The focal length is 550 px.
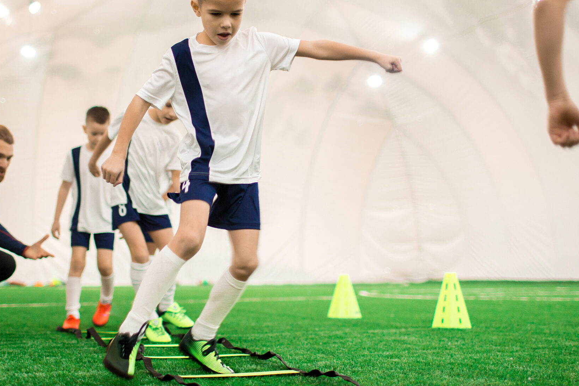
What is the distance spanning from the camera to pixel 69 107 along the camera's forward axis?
13305 millimetres

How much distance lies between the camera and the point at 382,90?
15933mm

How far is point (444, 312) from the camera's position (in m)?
4.79

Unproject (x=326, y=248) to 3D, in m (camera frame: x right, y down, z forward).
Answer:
(1.08, 1.68, 16.66)

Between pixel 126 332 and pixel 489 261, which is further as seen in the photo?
pixel 489 261

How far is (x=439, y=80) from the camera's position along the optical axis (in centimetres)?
1463

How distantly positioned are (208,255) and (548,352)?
12.4 metres

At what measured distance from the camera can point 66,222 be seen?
13584 millimetres

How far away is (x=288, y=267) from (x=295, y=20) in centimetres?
680

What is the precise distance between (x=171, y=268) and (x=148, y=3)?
37.8ft

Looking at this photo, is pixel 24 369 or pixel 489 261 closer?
pixel 24 369

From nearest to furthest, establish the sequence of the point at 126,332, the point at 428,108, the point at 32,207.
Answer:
the point at 126,332 → the point at 32,207 → the point at 428,108

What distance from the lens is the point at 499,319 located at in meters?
5.51

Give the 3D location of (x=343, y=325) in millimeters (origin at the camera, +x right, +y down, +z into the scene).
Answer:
(464, 1157, 4848)

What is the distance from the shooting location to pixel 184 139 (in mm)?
2881

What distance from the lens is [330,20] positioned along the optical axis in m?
14.0

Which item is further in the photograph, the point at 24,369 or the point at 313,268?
the point at 313,268

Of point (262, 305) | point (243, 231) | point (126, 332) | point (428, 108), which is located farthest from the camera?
point (428, 108)

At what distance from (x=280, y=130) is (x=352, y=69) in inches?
99.9

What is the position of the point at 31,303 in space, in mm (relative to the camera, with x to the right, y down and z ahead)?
(-3423, 1472, 7011)

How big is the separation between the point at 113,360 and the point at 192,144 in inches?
42.6

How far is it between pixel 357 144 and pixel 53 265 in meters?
9.16

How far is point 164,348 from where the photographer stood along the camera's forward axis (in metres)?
3.29
